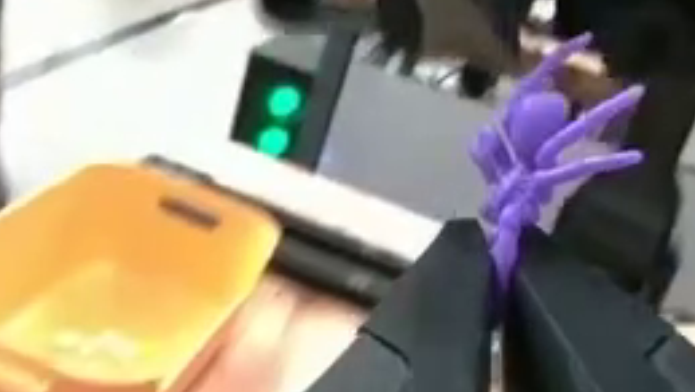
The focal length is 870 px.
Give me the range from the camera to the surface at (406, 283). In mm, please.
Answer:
85 mm from the camera.
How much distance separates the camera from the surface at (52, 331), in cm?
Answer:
I'd estimate 55.8 cm.
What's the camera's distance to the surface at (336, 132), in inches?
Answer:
About 65.1 in.
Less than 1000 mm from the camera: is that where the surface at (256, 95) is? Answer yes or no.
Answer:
No
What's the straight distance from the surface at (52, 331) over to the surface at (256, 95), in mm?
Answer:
That's roughly 1705 mm.
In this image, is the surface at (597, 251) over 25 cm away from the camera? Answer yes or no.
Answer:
Yes
